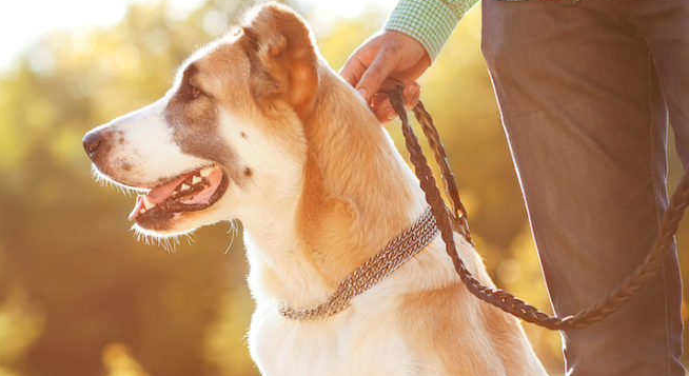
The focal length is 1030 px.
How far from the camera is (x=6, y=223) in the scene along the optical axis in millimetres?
31910

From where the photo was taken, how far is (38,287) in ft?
103

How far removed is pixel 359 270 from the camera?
2.79m

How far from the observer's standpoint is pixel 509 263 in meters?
18.4

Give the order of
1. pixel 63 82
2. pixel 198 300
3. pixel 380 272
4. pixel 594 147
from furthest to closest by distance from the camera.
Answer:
1. pixel 63 82
2. pixel 198 300
3. pixel 380 272
4. pixel 594 147

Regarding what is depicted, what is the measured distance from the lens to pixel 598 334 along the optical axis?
2385 mm

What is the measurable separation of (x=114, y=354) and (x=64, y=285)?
5.39 metres

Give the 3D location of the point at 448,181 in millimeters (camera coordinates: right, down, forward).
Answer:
(298, -19, 2984)

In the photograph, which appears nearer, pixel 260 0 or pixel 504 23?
pixel 504 23

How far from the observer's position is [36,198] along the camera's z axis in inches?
1254

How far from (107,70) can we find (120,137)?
22725 mm

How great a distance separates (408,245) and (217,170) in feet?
2.14

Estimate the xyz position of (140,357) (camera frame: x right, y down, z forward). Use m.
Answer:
(-6.09, 5.06, 30.80)

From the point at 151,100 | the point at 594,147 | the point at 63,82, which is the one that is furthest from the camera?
the point at 63,82

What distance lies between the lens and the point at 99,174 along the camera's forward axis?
10.1ft

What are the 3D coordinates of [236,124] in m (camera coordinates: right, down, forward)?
(-0.32, -0.19, 3.08)

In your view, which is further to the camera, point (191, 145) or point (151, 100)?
point (151, 100)

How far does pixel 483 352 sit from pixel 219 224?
2447 cm

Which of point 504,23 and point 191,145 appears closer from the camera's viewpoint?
point 504,23

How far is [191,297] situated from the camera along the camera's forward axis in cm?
3020

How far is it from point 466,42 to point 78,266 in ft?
48.5

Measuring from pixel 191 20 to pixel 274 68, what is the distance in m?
20.4

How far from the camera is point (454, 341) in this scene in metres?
2.67
